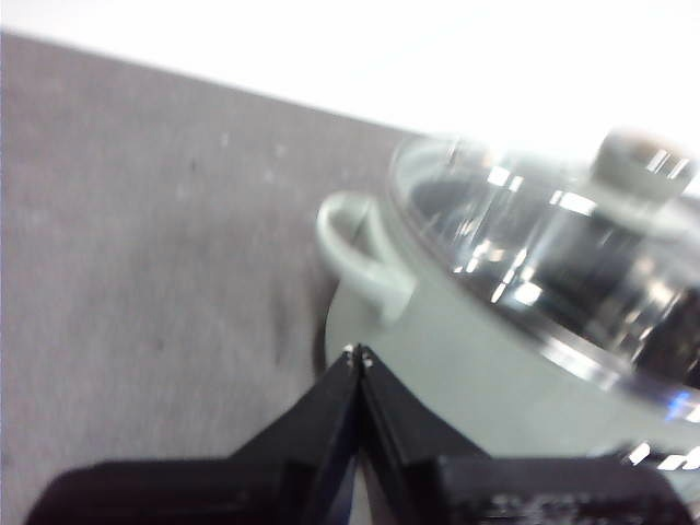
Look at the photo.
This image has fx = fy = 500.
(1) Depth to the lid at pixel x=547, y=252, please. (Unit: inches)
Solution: Roughly 14.3 in from the viewpoint.
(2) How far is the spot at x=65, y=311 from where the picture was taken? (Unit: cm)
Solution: Roughly 31.2 cm from the viewpoint.
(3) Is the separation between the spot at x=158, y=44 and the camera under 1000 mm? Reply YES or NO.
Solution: YES
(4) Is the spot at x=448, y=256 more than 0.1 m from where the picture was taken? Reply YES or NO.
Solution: YES
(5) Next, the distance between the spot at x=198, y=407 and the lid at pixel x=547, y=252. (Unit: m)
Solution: Roughly 0.259 m.
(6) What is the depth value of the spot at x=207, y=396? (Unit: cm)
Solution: 29.4 cm from the camera.
